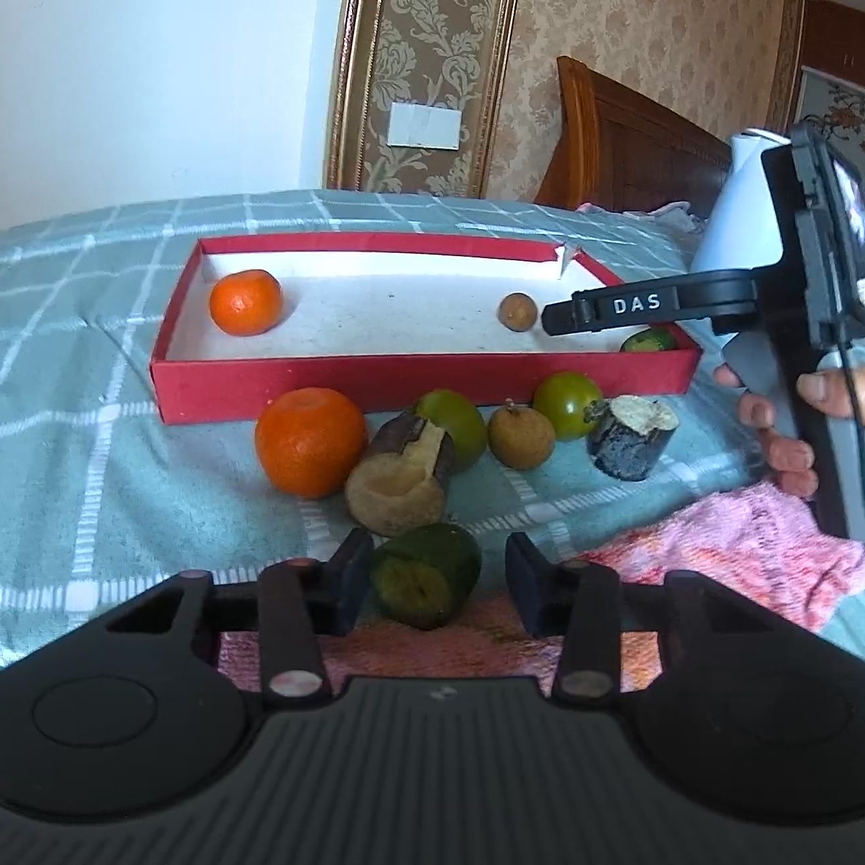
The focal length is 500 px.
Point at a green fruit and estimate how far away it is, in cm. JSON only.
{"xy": [563, 394], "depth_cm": 22.7}
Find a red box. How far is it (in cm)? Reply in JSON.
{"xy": [386, 319], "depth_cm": 31.3}
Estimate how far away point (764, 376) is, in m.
0.212
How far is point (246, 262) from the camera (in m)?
0.336
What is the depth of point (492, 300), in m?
0.369
